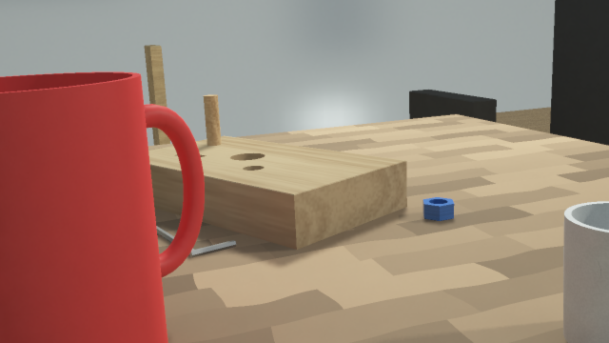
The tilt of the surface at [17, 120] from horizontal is 90 degrees.
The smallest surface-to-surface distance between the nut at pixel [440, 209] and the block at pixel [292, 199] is 0.019 m.
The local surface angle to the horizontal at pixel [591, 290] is 88 degrees.
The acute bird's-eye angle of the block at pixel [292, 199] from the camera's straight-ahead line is 45 degrees.
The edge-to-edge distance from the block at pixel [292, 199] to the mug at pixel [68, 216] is 0.080 m.
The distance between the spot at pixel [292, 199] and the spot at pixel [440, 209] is 0.104 m.
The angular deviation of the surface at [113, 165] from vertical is 0 degrees.
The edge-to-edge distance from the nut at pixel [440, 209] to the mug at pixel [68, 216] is 0.174 m.
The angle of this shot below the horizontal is 13 degrees.
